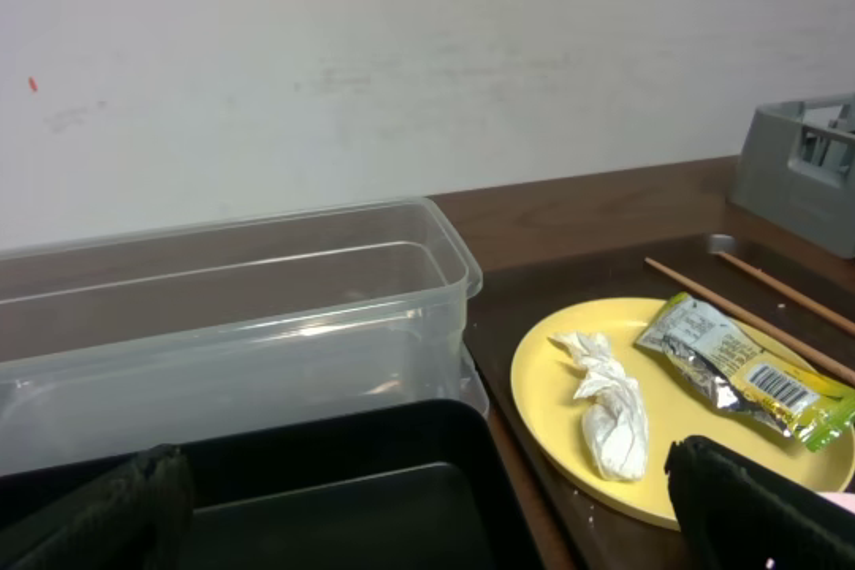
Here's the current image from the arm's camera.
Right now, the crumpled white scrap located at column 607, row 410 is 21.8 cm from the gripper tips.
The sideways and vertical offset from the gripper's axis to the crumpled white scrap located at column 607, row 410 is 10.1 cm right and 11.5 cm down.
